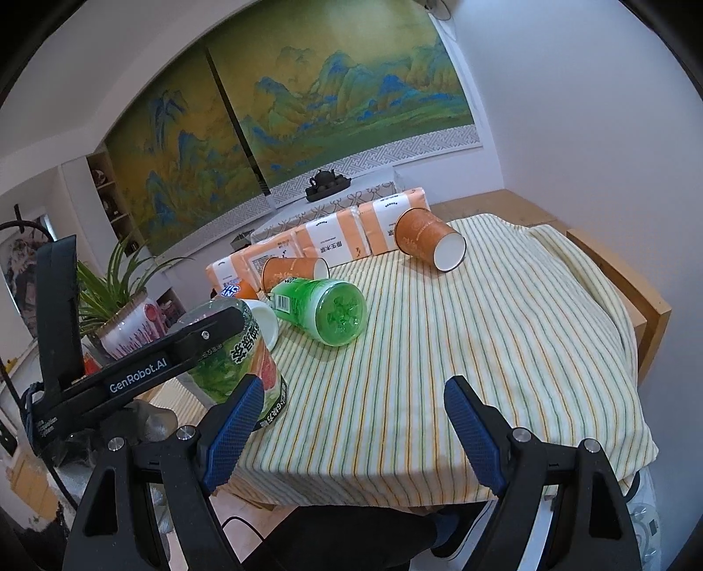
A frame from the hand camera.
[request] How far does pixel (210,428) lie from the point of view of this shot? Give it in cm. Leave out the unit.
[reply] 7.3
[request] How far does pixel (218,443) lie from the point of view of this shot? Give it in cm. Leave out the unit.
[reply] 6.8
[request] How far does pixel (404,439) lie from the point of view of this shot? Give it in cm. Leave out the unit.
[reply] 17.0
[request] How far does pixel (450,342) lie from the point of view of this shot? Give it in cm. Leave out the unit.
[reply] 23.0
[request] How far does pixel (525,195) lie from the point of view of this shot? Give it in cm. Leave out the unit.
[reply] 121.4
[request] How far does pixel (400,296) lie from the point of view of this shot? Give it in cm. Leave out the unit.
[reply] 32.4
[request] Where along the depth axis is pixel (490,435), counting from the camera? Give it in cm. Leave out the unit.
[reply] 7.1
